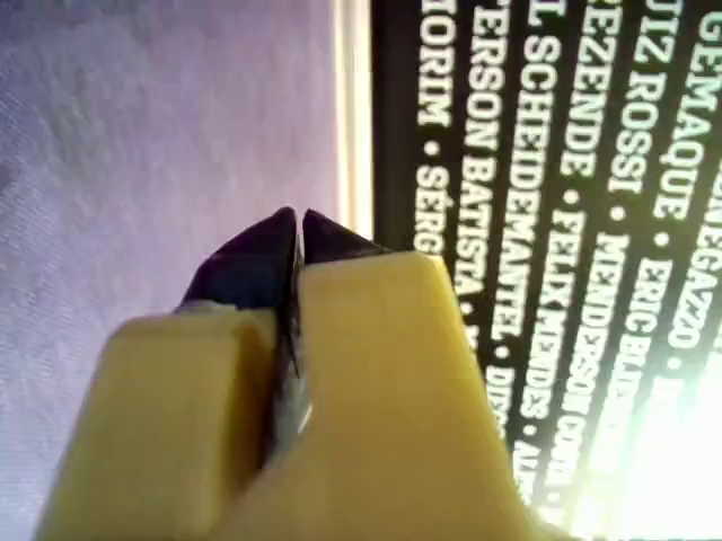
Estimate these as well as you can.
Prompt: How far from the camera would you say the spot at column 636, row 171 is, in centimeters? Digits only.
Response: 52.1

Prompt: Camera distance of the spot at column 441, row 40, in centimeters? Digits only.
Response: 51.9

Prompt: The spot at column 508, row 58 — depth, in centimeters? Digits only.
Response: 51.0

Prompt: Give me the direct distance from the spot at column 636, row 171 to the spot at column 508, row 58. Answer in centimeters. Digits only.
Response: 14.6

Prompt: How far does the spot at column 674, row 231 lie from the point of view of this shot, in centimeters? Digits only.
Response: 53.5

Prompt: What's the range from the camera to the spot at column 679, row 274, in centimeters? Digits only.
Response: 55.2

